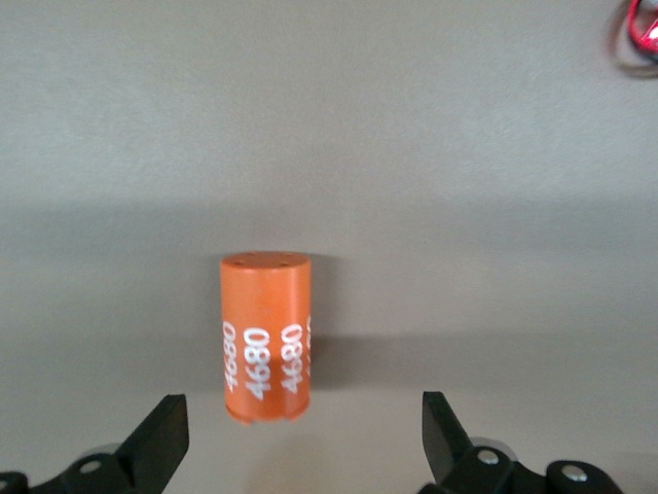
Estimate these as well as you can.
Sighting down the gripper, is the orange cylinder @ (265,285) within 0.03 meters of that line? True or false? false
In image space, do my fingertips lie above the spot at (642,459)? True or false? True.
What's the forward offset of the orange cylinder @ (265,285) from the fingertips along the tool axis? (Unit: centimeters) The orange cylinder @ (265,285): 2.2 centimeters.
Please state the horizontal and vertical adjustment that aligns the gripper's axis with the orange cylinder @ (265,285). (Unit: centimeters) Move the gripper 2.0 centimeters to the left and 4.5 centimeters up.
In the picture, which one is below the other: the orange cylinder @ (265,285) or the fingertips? The fingertips appear below the orange cylinder @ (265,285) in the picture.
